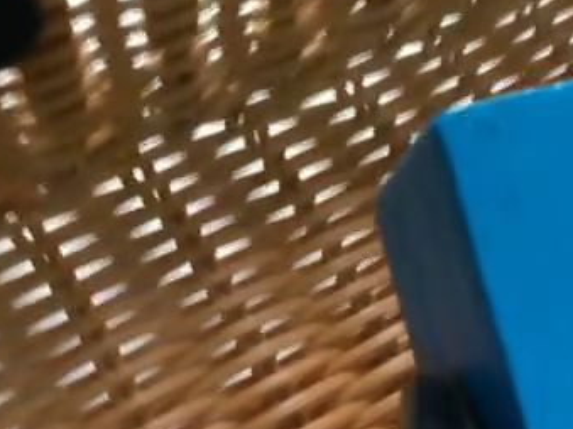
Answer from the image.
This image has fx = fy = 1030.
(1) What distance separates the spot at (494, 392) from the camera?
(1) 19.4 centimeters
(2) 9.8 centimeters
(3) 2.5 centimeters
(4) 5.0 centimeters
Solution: 2
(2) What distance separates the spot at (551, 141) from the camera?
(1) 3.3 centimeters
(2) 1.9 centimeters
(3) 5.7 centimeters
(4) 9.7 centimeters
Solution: 4
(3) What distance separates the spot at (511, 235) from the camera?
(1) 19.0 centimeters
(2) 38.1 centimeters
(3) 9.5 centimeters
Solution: 3
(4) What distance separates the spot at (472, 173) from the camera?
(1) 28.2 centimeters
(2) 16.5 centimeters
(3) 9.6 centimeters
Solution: 3
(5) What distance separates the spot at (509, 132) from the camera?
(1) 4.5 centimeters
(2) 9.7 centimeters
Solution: 2
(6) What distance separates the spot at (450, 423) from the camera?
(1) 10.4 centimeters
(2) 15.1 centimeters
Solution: 1
